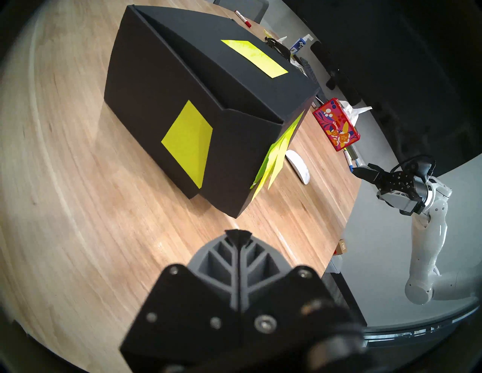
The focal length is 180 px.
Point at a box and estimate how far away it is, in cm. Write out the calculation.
Position in the image: (330, 115)
Opposite edges: (324, 104), (349, 144)
Apparent size = sqrt((349 - 324)^2 + (144 - 104)^2) = 47 px
Real size ≈ 22.2 cm
Depth = focal length * real size / apparent size = 180 * 22.2 / 47 = 85.0 cm
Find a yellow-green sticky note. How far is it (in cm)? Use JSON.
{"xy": [243, 47], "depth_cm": 21.4}
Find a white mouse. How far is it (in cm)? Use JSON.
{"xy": [293, 157], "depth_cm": 52.5}
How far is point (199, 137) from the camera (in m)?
0.19
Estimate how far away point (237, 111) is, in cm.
15.1
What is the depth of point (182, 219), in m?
0.26
